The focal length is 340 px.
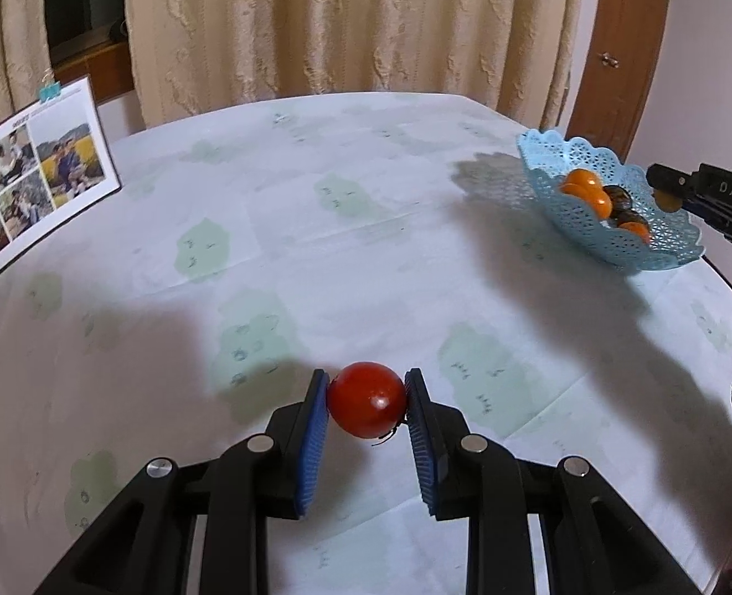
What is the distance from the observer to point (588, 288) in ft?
0.729

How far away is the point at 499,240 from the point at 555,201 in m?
0.056

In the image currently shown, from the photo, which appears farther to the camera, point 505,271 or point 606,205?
point 606,205

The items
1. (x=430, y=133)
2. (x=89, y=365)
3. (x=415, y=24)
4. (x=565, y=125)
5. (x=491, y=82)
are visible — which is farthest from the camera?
(x=565, y=125)

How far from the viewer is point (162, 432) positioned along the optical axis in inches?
5.41

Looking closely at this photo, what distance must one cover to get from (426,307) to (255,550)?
0.556ft

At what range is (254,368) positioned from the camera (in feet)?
0.551

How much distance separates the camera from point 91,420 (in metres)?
0.132

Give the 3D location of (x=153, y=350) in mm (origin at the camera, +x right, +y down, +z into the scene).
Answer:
(-123, 31, 168)

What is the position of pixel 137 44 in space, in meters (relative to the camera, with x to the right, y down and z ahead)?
(-0.386, -0.422, 0.352)

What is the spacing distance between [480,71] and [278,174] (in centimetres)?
77.3

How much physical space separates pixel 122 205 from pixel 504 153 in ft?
1.457

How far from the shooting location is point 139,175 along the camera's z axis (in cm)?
30.7

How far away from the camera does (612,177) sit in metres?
0.309

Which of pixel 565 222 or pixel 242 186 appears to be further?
pixel 242 186

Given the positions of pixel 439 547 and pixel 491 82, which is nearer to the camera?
pixel 439 547

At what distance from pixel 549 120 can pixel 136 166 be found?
111.1 cm

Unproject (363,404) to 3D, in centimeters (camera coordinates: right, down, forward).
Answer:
(-0.1, 3.4, 10.5)

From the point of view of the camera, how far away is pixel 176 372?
0.161m

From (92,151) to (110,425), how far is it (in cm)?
29.5

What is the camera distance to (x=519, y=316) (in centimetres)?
19.9

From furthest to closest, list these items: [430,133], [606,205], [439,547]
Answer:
[430,133]
[606,205]
[439,547]

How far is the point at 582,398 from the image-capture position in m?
0.161
